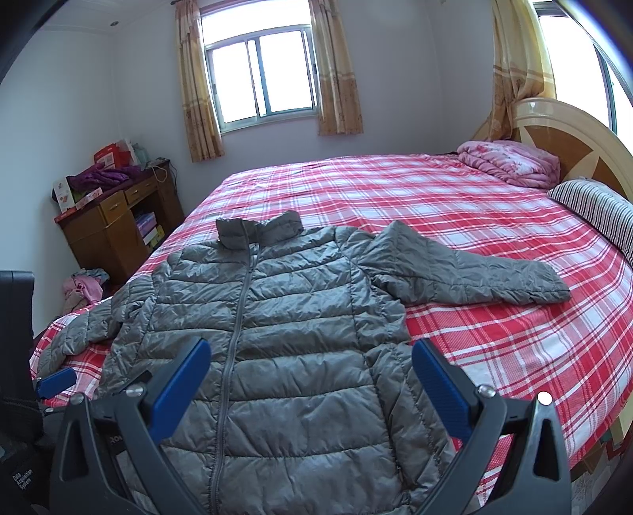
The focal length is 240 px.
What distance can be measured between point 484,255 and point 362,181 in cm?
59.3

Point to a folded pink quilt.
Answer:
[510,163]

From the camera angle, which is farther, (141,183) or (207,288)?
(141,183)

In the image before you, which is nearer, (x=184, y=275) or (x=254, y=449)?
(x=254, y=449)

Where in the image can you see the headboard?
[569, 138]

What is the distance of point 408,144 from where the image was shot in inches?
76.93

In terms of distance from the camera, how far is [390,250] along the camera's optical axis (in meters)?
0.377

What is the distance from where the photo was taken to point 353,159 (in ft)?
4.356

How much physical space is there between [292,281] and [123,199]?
1.664 metres

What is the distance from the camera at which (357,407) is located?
0.651 ft

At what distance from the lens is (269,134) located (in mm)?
1921

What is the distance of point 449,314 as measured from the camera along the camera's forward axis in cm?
29.3

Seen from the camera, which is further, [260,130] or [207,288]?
[260,130]

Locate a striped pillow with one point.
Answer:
(597, 210)

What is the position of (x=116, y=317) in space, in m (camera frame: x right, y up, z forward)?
(-0.353, -0.088, 0.326)

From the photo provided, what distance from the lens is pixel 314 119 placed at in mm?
1862

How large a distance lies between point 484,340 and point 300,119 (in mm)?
2178

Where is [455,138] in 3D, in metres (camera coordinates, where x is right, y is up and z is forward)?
(1.384, 1.246, 1.740)

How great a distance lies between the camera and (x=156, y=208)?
1.824 metres

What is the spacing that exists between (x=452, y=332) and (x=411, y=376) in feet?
0.369
